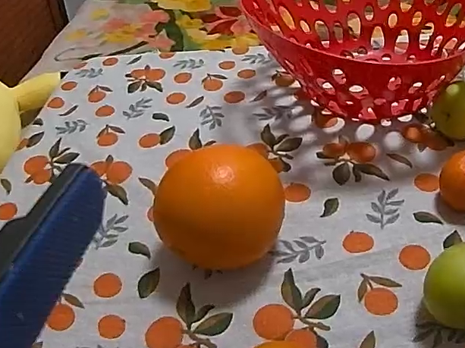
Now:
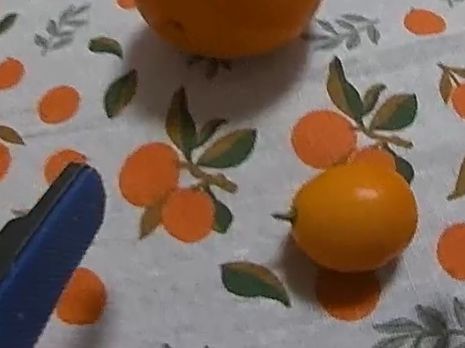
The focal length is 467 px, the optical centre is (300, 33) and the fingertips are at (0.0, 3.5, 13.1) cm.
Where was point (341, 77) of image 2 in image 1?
[291, 282]
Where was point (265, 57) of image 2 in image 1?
[241, 268]
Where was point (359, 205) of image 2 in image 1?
out of view
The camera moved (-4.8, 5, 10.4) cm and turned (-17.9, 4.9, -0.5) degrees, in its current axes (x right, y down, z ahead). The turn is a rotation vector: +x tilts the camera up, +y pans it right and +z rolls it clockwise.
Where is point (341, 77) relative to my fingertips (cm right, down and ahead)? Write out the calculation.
Same point in image 1: (291, 282)
Lens distortion: large, but it has little effect on this depth
With the camera's turn undone = (291, 282) rotated by (17.9, -4.9, 0.5) degrees = (252, 117)
Shift in x = 252 − 341 = -89 px
Pixels from centre = 252 − 300 = -48 px
Depth = (focal length × move right − pixels from centre × move ahead) ÷ shift = (467 × (-4.8) − (-48) × 10.4) ÷ (-89) = (-2241.6 − (-499.2)) ÷ (-89) = -1742.4 ÷ (-89) = 19.6 cm
Right of the camera = (x − centre x) × depth ÷ focal length = (341 − 300) × 19.6 ÷ 467 = 1.7 cm
Down from the camera = (y − centre y) × depth ÷ focal length = (77 − 33) × 19.6 ÷ 467 = 1.8 cm
Offset = (right, down, depth) − fingertips = (1.7, 1.8, 19.6) − (0.0, 3.5, 13.1) = (1.7, -1.7, 6.5) cm
Between the fingers? no
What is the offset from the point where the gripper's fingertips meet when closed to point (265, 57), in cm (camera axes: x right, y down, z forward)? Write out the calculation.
Same point in image 1: (241, 268)
Lens distortion: too large to triangulate
Depth by eye ≈ 20.3 cm
Right of the camera = (x − centre x) × depth ÷ focal length = (265 − 300) × 20.3 ÷ 467 = -1.5 cm
Down from the camera = (y − centre y) × depth ÷ focal length = (57 − 33) × 20.3 ÷ 467 = 1.0 cm
Offset = (right, down, depth) − fingertips = (-1.5, 1.0, 20.3) − (0.0, 3.5, 13.1) = (-1.5, -2.5, 7.2) cm
Between the fingers? no
